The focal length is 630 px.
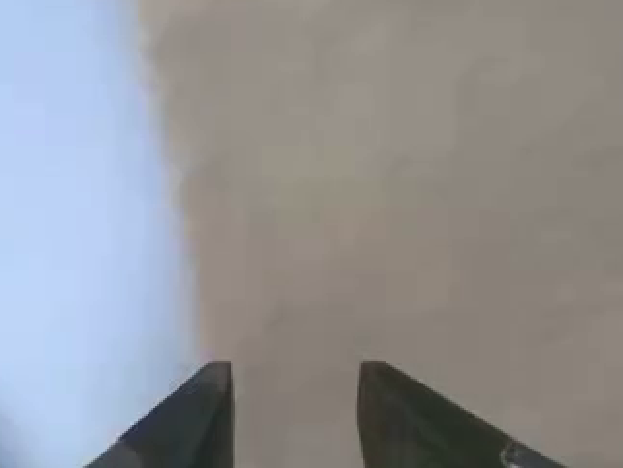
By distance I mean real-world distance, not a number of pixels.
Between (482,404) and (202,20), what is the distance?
118 millimetres

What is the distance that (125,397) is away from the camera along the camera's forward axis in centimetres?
17.1

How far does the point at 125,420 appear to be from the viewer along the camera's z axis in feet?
0.562

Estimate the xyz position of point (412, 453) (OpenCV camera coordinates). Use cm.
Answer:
(1.3, 2.8, 8.0)

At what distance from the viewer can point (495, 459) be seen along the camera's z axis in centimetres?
7.1

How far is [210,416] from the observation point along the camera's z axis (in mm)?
80

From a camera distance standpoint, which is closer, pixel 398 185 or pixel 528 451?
pixel 528 451

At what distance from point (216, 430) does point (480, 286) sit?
3.61 inches

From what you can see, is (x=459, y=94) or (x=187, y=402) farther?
(x=459, y=94)

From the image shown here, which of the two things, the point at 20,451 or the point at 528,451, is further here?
the point at 20,451

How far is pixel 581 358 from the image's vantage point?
0.497 ft

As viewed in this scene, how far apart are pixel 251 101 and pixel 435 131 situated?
45mm

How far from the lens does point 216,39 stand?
0.161 m

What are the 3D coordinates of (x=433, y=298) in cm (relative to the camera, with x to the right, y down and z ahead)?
(2.9, 1.6, 15.6)

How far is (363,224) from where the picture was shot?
0.517ft

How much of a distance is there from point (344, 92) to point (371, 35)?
0.046 ft

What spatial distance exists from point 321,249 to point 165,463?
0.098m

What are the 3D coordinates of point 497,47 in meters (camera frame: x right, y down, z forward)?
(0.041, -0.042, 0.151)

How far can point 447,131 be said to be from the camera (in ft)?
0.503

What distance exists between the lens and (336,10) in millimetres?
156

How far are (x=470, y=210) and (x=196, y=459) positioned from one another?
0.103 meters
